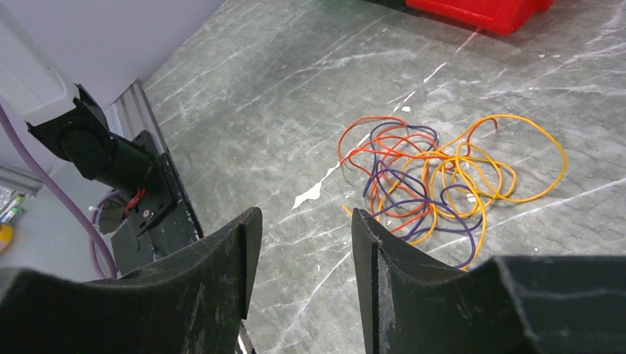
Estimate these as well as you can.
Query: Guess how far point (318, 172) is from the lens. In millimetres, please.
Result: 335
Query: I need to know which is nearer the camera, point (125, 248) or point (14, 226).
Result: point (125, 248)
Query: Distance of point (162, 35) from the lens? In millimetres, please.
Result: 639
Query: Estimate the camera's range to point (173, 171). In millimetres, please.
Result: 459
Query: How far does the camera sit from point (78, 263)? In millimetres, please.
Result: 465
